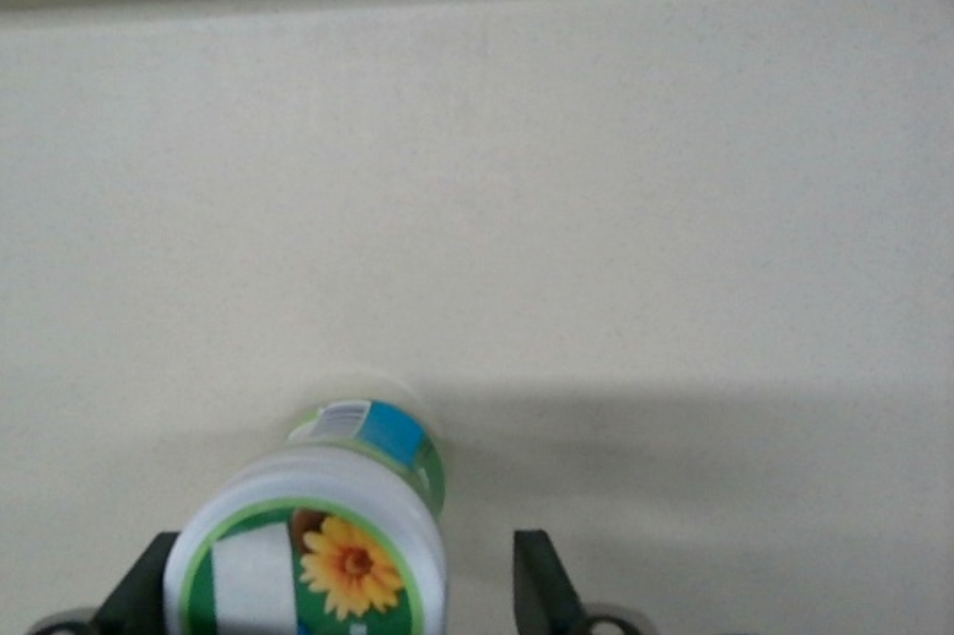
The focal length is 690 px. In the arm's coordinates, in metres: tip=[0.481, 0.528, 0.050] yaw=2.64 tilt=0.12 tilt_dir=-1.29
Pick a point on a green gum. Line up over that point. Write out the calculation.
Green gum: pixel (318, 596)
Where the gripper would land: (355, 548)
Error right in the picture ≈ -0.002 m
Error up in the picture ≈ 0.005 m (measured in the arm's xy plane; from this camera angle, the point appears below the landing spot)
Picture right, in the arm's axes = (cos(yaw), sin(yaw)) = (cos(2.64), sin(2.64)) = (-0.877, 0.481)
Picture up, in the arm's axes = (-sin(yaw), cos(yaw)) = (-0.481, -0.877)
Move = error right × picture right + error up × picture up = -0.002 × (-0.877, 0.481) + 0.005 × (-0.481, -0.877) = (-0.001, -0.005) m
New position = tip + move = (0.481, 0.528) + (-0.001, -0.005) = (0.480, 0.523) m
Distance to move = √((-0.001)² + (-0.005)²) = 0.005 m
Lined up before moving (within 0.02 m)? 0.005 < 0.02, so yes
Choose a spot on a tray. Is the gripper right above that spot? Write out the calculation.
Tray: pixel (91, 242)
Where the gripper would land: (355, 548)
Error right in the picture ≈ -0.092 m
Error up in the picture ≈ 0.075 m
Picture right, in the arm's axes = (cos(yaw), sin(yaw)) = (cos(2.64), sin(2.64)) = (-0.877, 0.481)
Picture up, in the arm's axes = (-sin(yaw), cos(yaw)) = (-0.481, -0.877)
Move = error right × picture right + error up × picture up = -0.092 × (-0.877, 0.481) + 0.075 × (-0.481, -0.877) = (0.045, -0.110) m
New position = tip + move = (0.481, 0.528) + (0.045, -0.110) = (0.526, 0.418) m
Distance to move = √(0.045² + (-0.110)²) = 0.119 m
Lined up (within 0.02 m)? 0.119 ≥ 0.02, so no
